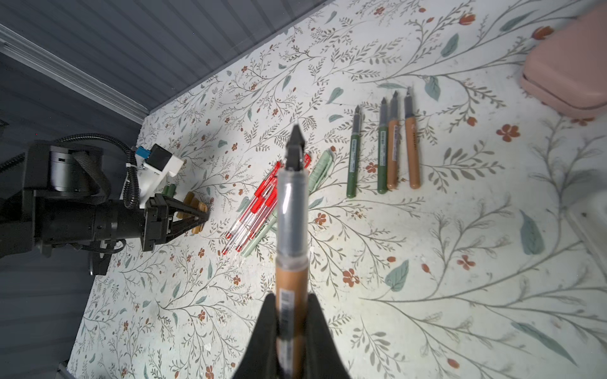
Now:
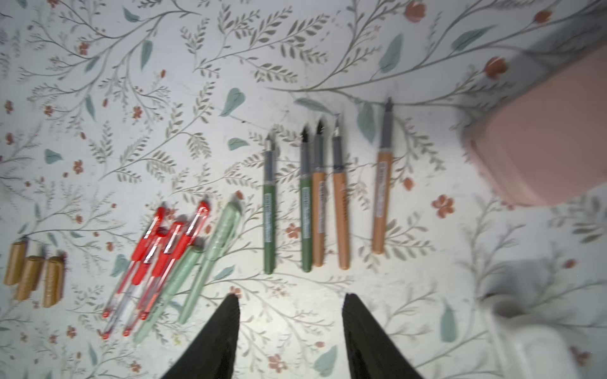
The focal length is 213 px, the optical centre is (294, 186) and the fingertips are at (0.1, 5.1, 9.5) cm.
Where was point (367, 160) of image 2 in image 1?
[433, 111]
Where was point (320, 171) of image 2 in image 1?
[395, 120]
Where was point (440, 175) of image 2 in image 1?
[501, 110]
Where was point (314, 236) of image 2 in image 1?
[388, 164]
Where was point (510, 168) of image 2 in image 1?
[564, 82]
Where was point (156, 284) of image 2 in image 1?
[266, 212]
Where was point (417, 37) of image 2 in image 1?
[470, 31]
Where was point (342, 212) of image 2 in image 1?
[412, 147]
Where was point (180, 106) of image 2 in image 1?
[301, 103]
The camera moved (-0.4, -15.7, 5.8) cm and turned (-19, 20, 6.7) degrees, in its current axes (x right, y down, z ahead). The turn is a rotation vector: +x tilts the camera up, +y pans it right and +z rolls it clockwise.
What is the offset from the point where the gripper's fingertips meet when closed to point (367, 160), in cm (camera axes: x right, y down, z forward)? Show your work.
Match in image 1: (433, 111)
Lens distortion: small
With the camera's turn undone = (433, 111) rotated by (19, -20, -6.7) degrees = (346, 24)
Disparity in y = 24 − 160 = -136 px
Pixels from centre = 24 − 186 = -162 px
Depth = (focal length × move down − pixels from centre × move ahead) ÷ disparity = (213 × (-15.7) − (-162) × 5.8) ÷ (-136) = (-3344.1 − (-939.6)) ÷ (-136) = -2404.5 ÷ (-136) = 17.7 cm
Right of the camera ≈ 6.1 cm
Down from the camera ≈ -2.0 cm
From the fingertips = (right, down, depth) − fingertips = (6.1, -2.0, 17.7) − (0.1, 5.1, 9.5) = (6.0, -7.1, 8.2) cm
Would the fingertips close on that exact spot? no
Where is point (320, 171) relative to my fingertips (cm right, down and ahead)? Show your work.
Match in image 1: (395, 120)
Lens distortion: small
With the camera's turn undone = (395, 120) rotated by (19, -20, -6.7) degrees = (310, 33)
Disparity in y = 33 − 171 = -138 px
Pixels from centre = 33 − 186 = -153 px
Depth = (focal length × move down − pixels from centre × move ahead) ÷ disparity = (213 × (-15.7) − (-153) × 5.8) ÷ (-138) = (-3344.1 − (-887.4)) ÷ (-138) = -2456.7 ÷ (-138) = 17.8 cm
Right of the camera = (x − centre x) × depth ÷ focal length = (320 − 294) × 17.8 ÷ 213 = 2.2 cm
Down from the camera = (y − centre y) × depth ÷ focal length = (171 − 186) × 17.8 ÷ 213 = -1.3 cm
From the fingertips = (right, down, depth) − fingertips = (2.2, -1.3, 17.8) − (0.1, 5.1, 9.5) = (2.1, -6.4, 8.3) cm
Would the fingertips close on that exact spot? no
